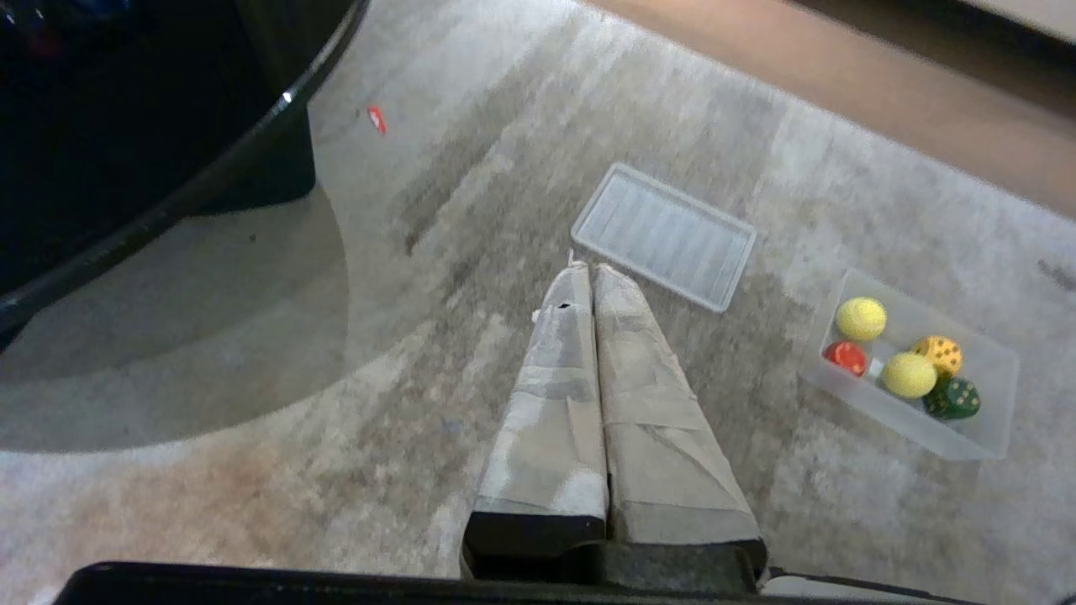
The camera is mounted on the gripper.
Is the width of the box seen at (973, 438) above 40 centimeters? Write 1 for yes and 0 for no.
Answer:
0
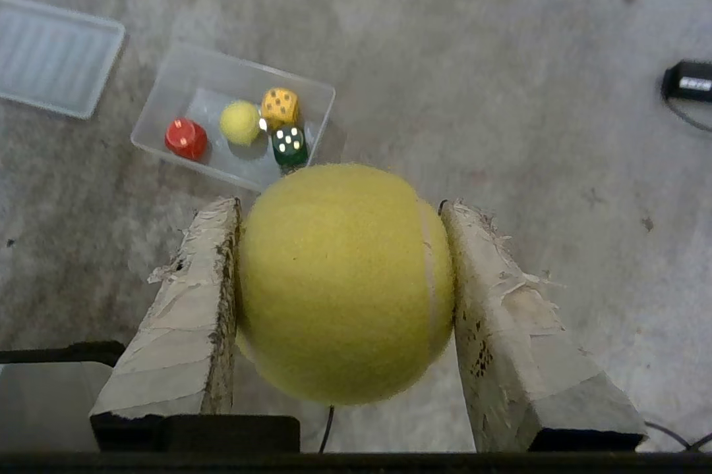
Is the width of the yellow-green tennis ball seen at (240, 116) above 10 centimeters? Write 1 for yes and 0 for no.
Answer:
0
